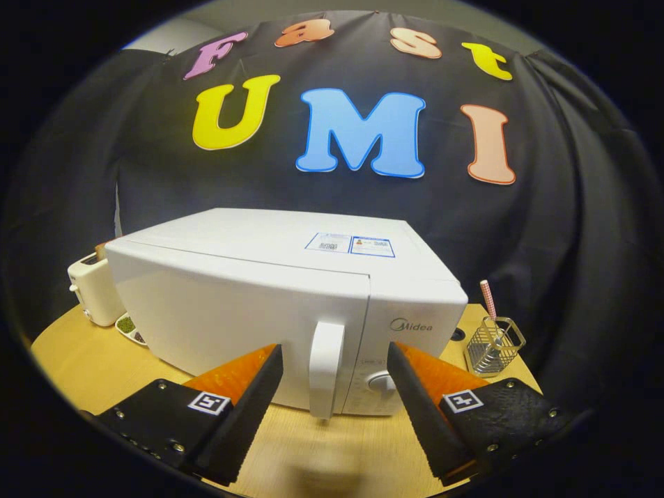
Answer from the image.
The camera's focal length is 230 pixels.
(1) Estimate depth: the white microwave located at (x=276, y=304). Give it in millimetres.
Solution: Looks like 152 mm.
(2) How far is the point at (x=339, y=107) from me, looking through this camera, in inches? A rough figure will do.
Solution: It's roughly 20 in from the lens.
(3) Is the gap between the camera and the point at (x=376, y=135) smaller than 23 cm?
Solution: No.
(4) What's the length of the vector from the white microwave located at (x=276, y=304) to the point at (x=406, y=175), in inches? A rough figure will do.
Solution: Roughly 20 in in a straight line.
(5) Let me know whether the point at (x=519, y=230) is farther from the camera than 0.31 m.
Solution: Yes.
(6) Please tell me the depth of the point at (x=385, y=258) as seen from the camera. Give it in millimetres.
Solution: I'd say 191 mm.
